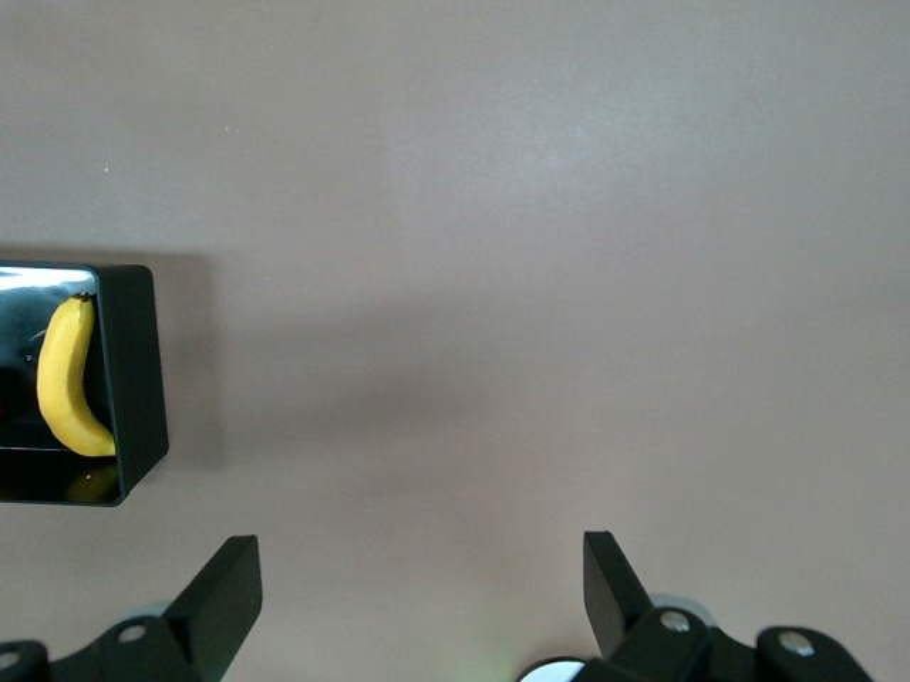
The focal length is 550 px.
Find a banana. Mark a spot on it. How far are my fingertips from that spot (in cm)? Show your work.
Where the fingertips would meet: pixel (422, 543), depth: about 16.4 cm
Banana: pixel (66, 384), depth: about 56.0 cm
Forward = object depth - fingertip depth = 56.0 - 16.4 = 39.6 cm
Right of the fingertips: about -39.3 cm
Down from the fingertips: about -1.7 cm
Straight-line distance = sqrt(forward^2 + right^2 + down^2) = sqrt(39.6^2 + (-39.3)^2 + (-1.7)^2) = 55.8 cm
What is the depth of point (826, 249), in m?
0.560
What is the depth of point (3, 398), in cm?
61.0
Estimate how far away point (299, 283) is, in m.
0.589
